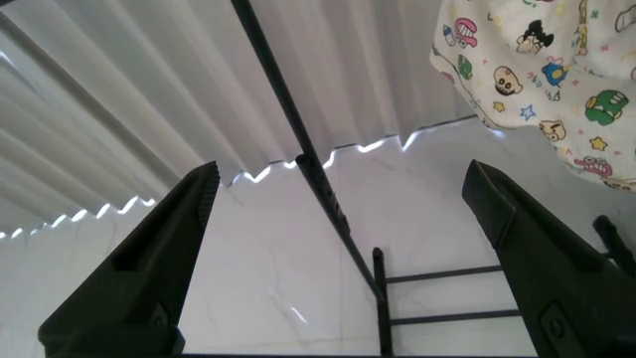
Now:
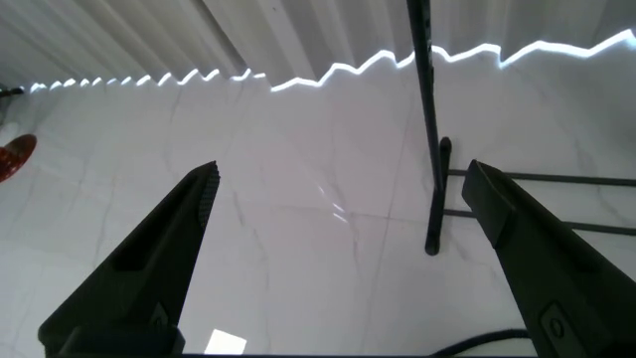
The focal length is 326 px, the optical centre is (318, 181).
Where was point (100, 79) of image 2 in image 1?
[22, 230]
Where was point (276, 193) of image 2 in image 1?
[226, 327]
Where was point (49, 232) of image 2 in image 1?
out of view
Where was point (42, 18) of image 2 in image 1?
out of view
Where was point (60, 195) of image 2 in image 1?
out of view
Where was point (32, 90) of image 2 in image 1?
out of view
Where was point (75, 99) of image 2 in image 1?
out of view
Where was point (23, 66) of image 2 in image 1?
out of view
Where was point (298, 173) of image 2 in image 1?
[246, 301]
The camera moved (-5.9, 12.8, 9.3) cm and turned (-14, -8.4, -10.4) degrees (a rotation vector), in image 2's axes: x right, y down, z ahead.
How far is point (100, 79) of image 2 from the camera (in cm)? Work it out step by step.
In image 1: (22, 230)
Lens distortion: small
Corrected for the turn = (22, 230) rotated by (14, 8.4, 10.4) degrees = (100, 104)
Parallax in y = 104 - 79 = 25 px
Pixels from centre = 104 - 181 = -77 px
Depth = (focal length * move down - pixels from centre * move ahead) / parallax = (326 * 12.8 - (-77) * 9.3) / 25 = (4172.8 - (-716.1)) / 25 = 4888.9 / 25 = 195.6 cm
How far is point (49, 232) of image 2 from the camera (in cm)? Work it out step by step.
In image 1: out of view, so can't triangulate
Depth by eye: about 147.1 cm
